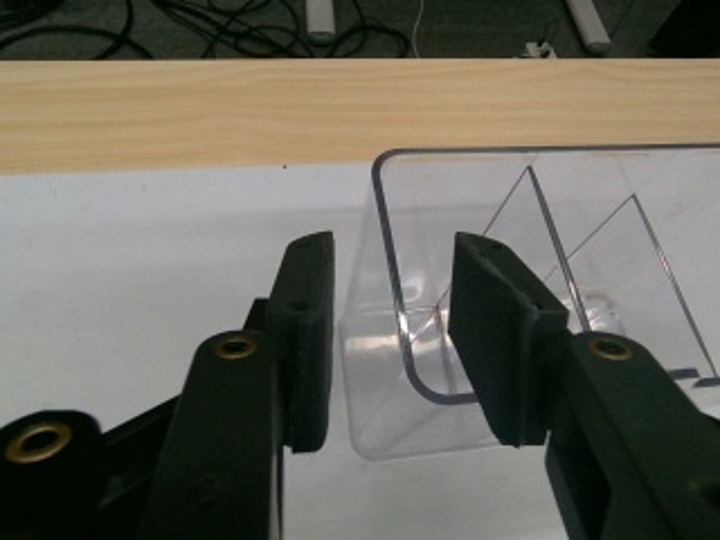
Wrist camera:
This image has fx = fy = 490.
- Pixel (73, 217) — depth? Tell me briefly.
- Maybe 21.4 cm.
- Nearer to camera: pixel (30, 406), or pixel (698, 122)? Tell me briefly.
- Pixel (30, 406).
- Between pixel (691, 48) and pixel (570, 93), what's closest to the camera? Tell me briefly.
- The closer one is pixel (570, 93).
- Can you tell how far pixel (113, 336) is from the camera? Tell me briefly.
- Depth: 19.2 cm.
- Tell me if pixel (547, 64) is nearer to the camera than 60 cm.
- Yes.
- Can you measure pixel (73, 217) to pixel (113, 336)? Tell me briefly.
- Straight line: 6.1 cm.
